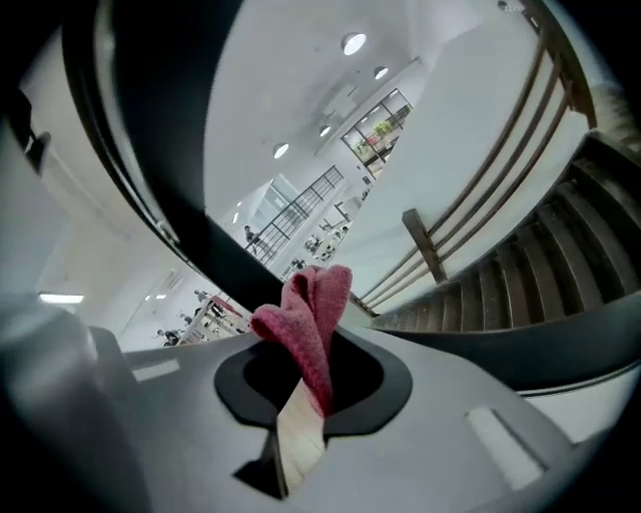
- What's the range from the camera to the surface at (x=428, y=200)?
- It's 120.1cm away.
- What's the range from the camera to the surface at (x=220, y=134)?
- It's 263.6cm away.
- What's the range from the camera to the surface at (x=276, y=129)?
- It's 390.8cm away.
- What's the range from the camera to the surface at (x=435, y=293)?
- It's 171.0cm away.
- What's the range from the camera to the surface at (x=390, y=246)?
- It's 182.1cm away.
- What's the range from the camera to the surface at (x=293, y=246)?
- It's 464.9cm away.
